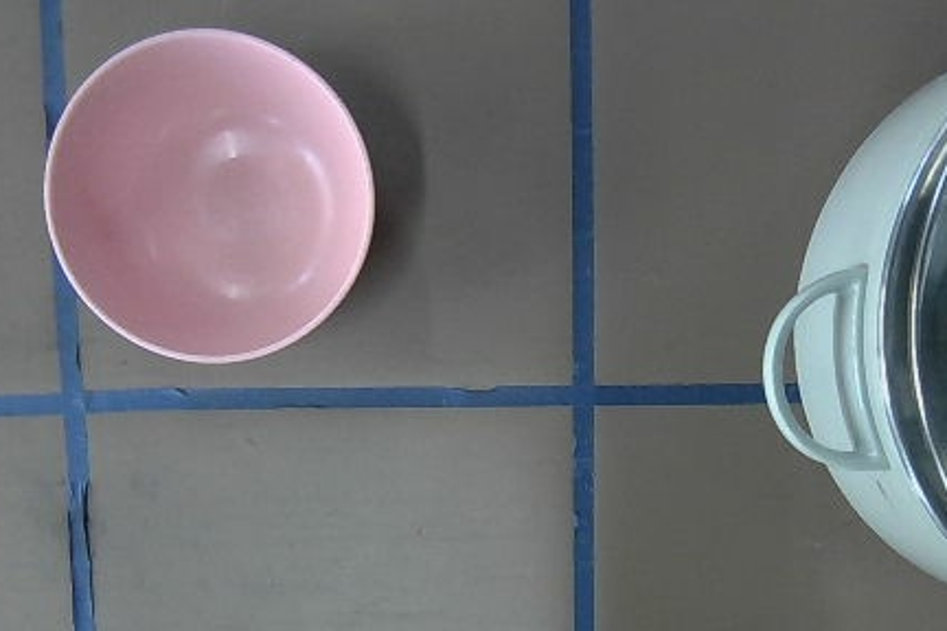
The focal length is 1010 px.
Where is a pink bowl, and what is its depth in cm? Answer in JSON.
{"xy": [207, 171], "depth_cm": 45.9}
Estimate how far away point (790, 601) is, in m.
0.49
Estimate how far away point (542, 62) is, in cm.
46.5
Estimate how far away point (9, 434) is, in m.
0.48
